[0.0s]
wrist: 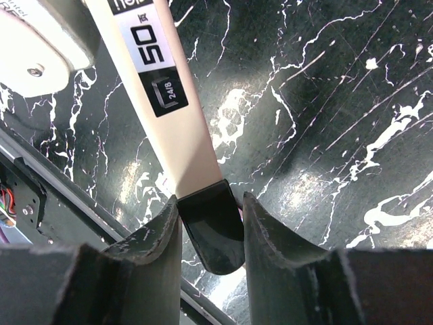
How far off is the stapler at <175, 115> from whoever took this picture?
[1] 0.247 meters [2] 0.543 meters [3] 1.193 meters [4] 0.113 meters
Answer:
[4] 0.113 meters
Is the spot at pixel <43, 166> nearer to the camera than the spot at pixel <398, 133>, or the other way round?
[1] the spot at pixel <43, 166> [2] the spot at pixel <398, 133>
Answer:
[2] the spot at pixel <398, 133>
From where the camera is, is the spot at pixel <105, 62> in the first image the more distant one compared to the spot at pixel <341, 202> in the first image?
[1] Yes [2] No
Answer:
[1] Yes
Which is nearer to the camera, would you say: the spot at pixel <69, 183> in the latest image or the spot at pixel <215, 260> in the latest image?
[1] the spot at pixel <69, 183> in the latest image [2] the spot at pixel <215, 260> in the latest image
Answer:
[2] the spot at pixel <215, 260> in the latest image
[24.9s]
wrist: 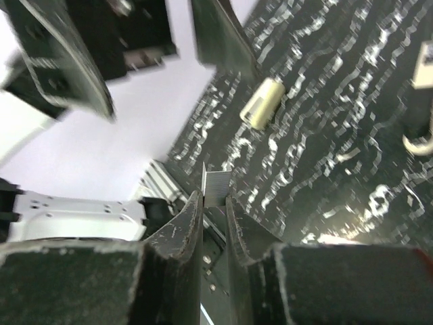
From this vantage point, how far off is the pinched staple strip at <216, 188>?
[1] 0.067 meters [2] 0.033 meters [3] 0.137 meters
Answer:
[3] 0.137 meters
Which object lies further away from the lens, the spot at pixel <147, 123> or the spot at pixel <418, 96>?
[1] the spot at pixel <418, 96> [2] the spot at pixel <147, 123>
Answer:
[2] the spot at pixel <147, 123>
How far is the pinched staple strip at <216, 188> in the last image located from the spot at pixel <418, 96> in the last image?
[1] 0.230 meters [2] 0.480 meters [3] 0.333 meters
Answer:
[3] 0.333 meters
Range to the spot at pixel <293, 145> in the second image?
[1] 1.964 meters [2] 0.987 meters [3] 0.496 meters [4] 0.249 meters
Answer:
[3] 0.496 meters
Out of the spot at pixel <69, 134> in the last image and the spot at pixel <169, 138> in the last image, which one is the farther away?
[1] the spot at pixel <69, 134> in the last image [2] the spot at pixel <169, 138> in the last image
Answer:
[2] the spot at pixel <169, 138> in the last image
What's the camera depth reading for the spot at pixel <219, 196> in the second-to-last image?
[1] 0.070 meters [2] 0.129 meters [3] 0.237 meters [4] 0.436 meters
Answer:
[2] 0.129 meters
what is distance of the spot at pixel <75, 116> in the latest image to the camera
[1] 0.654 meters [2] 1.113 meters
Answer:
[1] 0.654 meters
